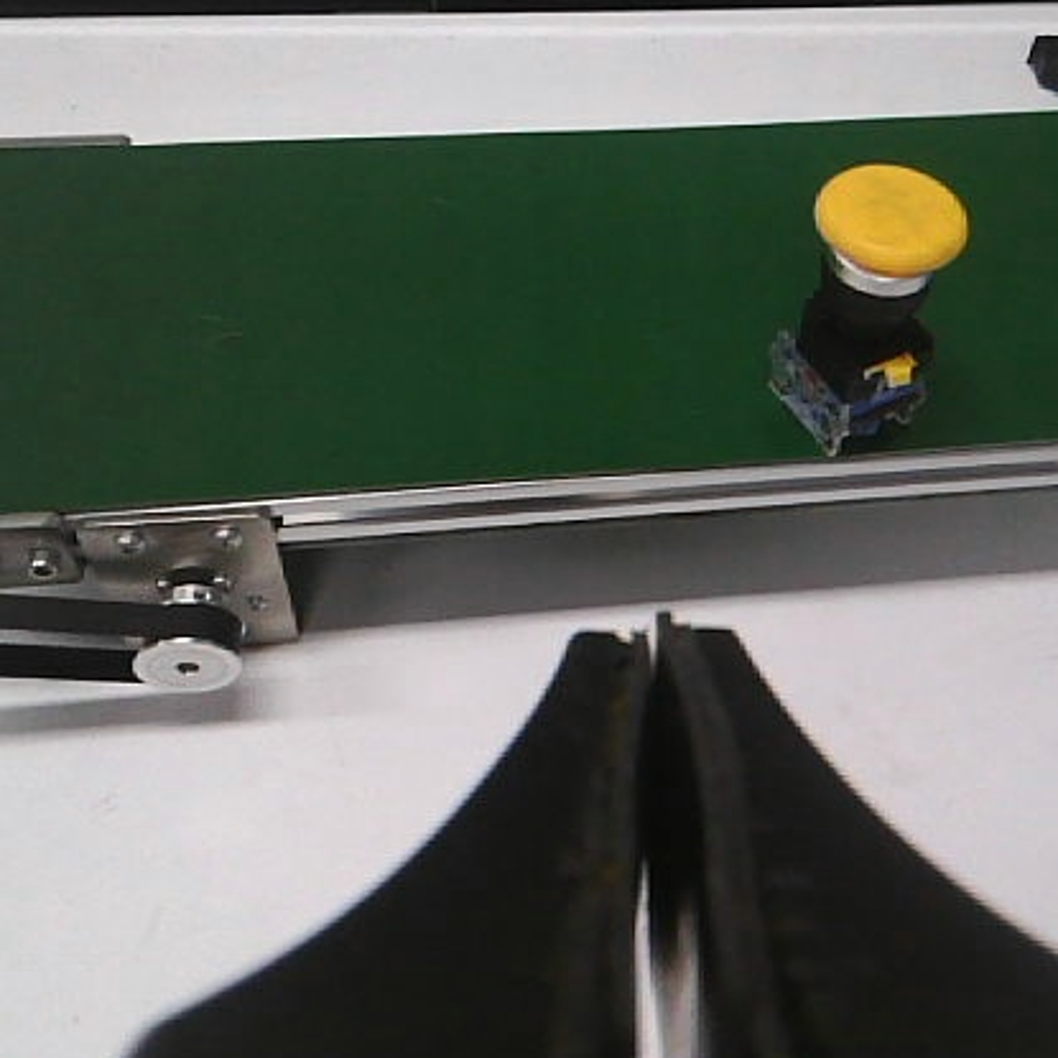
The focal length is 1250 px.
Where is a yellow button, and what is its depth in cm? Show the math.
Pixel: (885, 215)
Opposite edges: (817, 220), (967, 220)
Size in pixels = 967 - 817 = 150 px
Real size ≈ 3.8 cm
Distance from the camera = focal length × real size / size in pixels = 1250 × 3.8 / 150 = 31.7 cm
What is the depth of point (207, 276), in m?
0.385
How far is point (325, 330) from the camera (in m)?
0.374
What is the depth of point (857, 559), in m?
0.418
